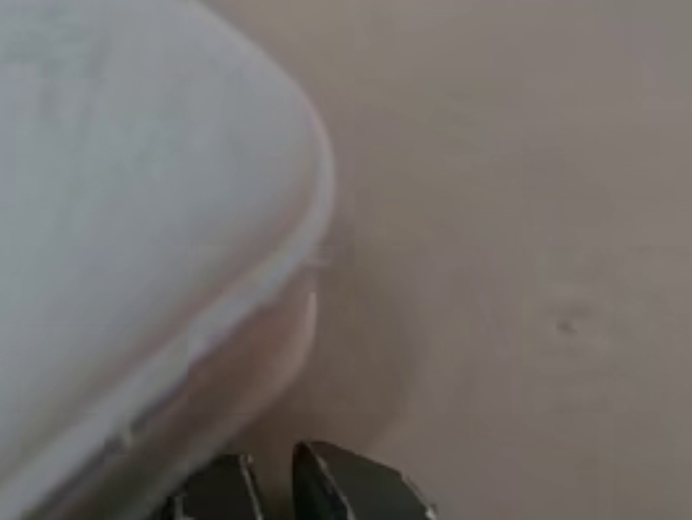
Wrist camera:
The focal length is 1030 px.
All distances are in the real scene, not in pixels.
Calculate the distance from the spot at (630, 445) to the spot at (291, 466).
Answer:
1.7 in
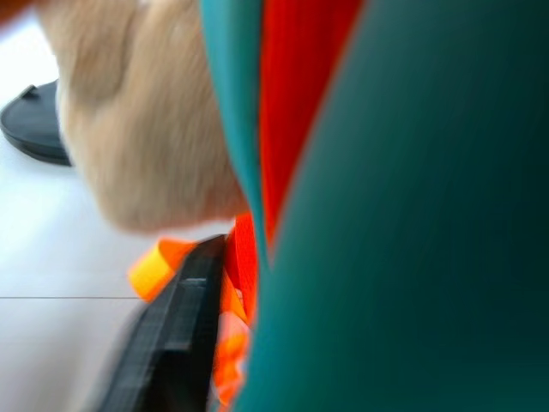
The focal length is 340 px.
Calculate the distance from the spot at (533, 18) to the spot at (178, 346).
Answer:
3.5 in
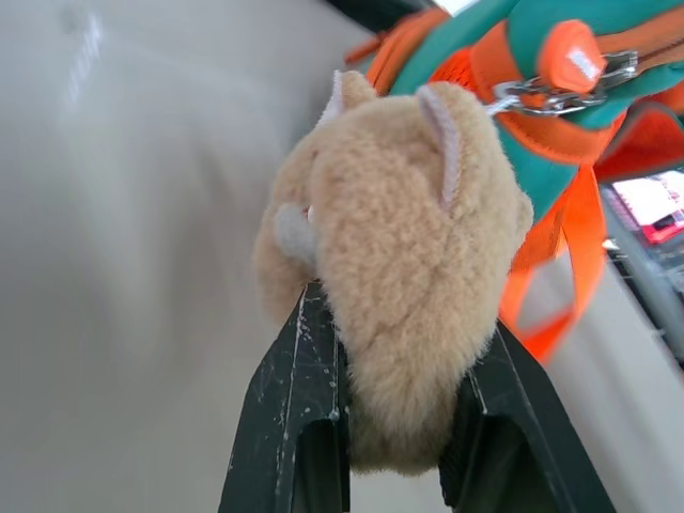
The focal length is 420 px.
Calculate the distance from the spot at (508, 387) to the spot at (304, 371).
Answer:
1.2 in
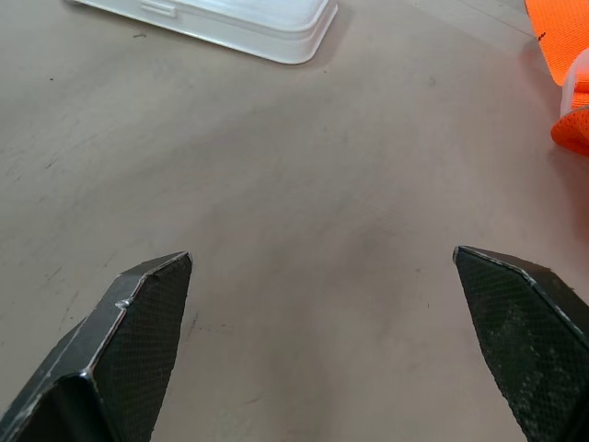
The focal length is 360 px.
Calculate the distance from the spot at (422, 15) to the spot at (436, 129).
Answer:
4.5 in
